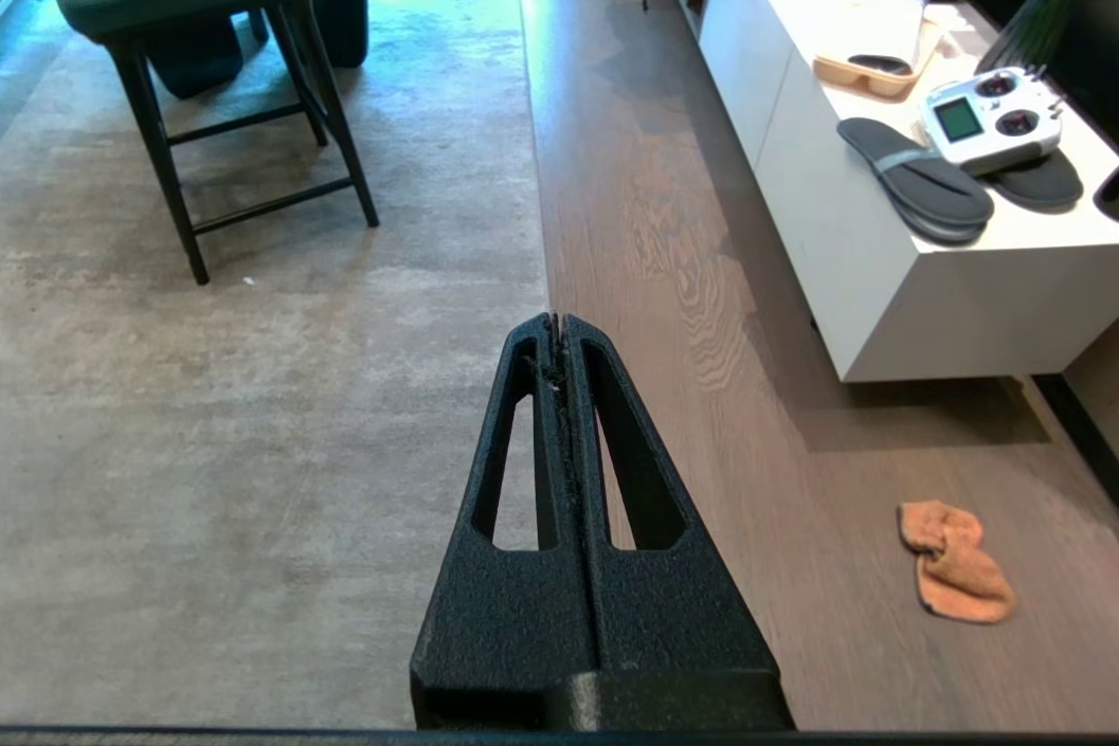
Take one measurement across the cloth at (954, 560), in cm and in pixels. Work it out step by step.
Physical size ≈ 10.6 cm
Edges: (917, 579), (980, 548)
Size in pixels = sqrt((980 - 917)^2 + (579 - 548)^2) = 70 px
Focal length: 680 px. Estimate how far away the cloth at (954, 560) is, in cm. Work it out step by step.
Distance = focal length * physical size / size in pixels = 680 * 10.6 / 70 = 103.0 cm
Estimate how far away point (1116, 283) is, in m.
0.974
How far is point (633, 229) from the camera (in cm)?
156.2
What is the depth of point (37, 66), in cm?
210.3
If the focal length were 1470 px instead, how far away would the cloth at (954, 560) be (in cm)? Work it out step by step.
Distance = focal length * physical size / size in pixels = 1470 * 10.6 / 70 = 222.6 cm
